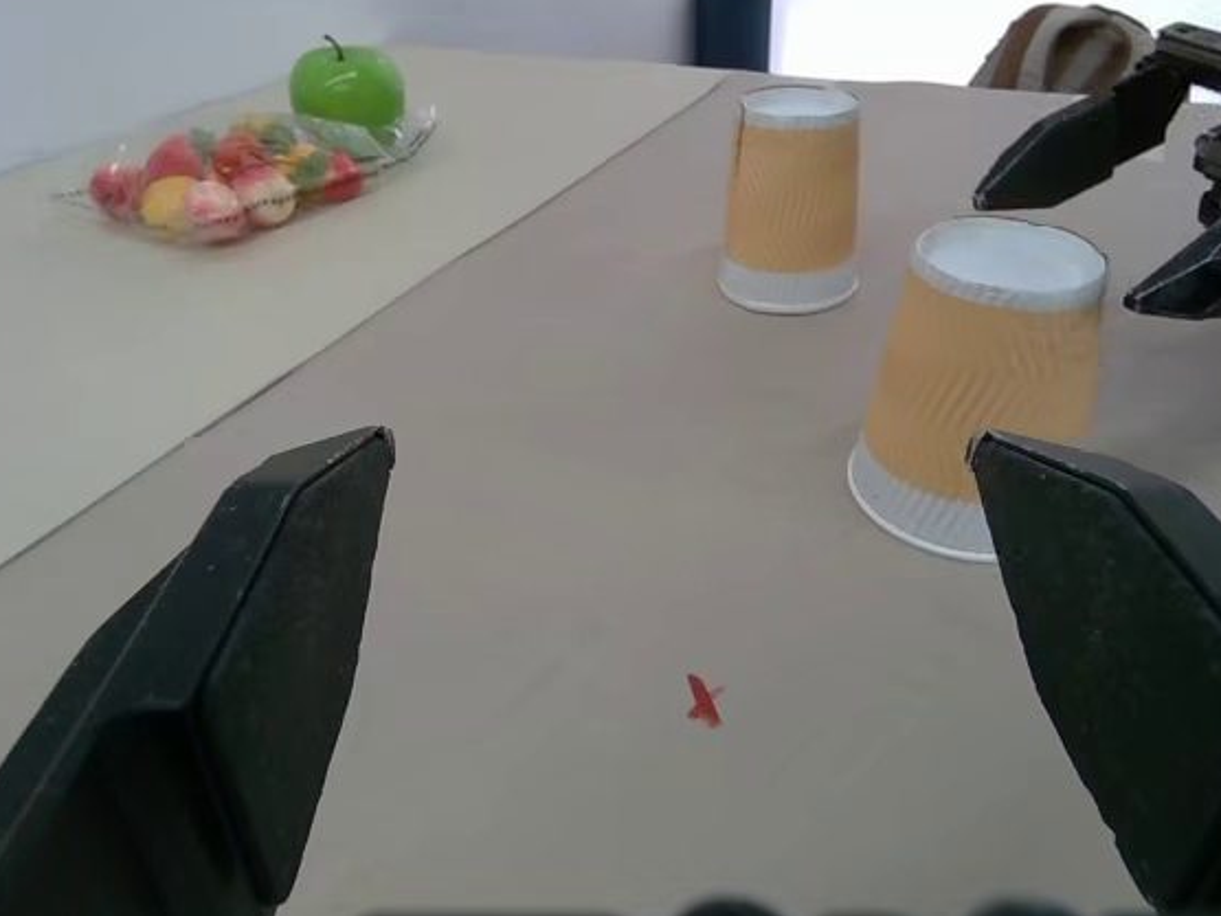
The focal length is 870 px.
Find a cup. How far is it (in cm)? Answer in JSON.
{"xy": [993, 330], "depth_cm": 23.1}
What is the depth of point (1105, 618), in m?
0.076
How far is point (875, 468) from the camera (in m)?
0.276
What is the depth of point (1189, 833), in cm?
6.4
